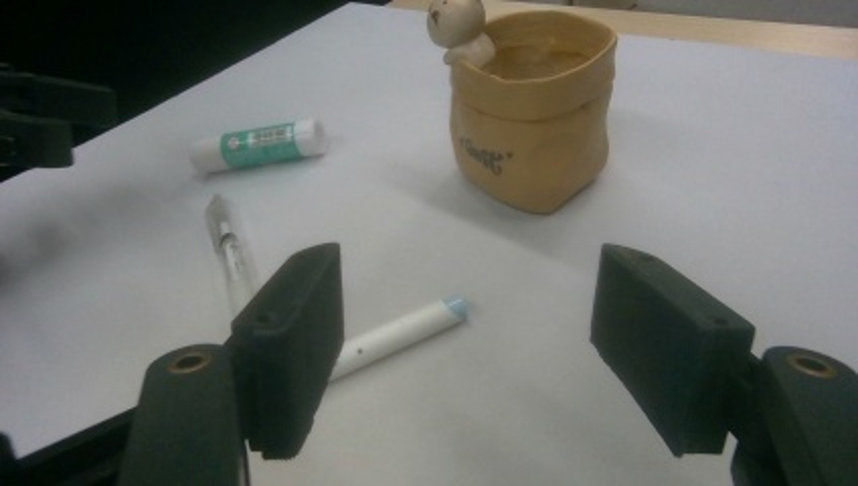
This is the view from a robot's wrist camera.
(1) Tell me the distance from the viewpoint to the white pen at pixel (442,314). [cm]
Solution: 19.0 cm
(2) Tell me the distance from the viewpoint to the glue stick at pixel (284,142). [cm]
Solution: 30.6 cm
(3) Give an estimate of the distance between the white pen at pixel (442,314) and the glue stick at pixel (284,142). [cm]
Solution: 18.7 cm
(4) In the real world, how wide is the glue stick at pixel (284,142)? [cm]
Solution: 2.5 cm
